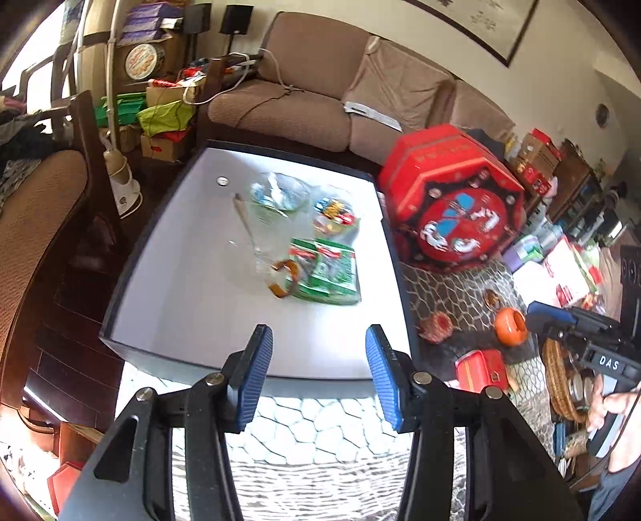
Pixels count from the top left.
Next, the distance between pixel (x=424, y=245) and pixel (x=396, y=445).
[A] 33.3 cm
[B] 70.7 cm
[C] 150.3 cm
A
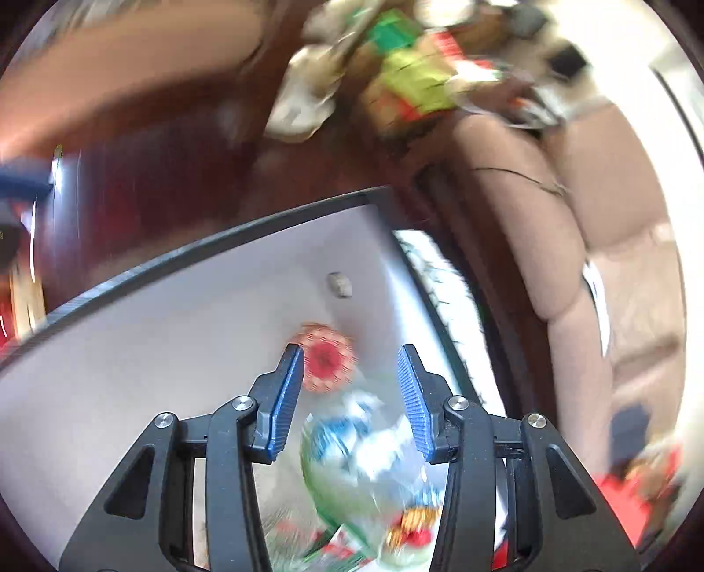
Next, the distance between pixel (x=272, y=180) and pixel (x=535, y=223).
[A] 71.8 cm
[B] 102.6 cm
A
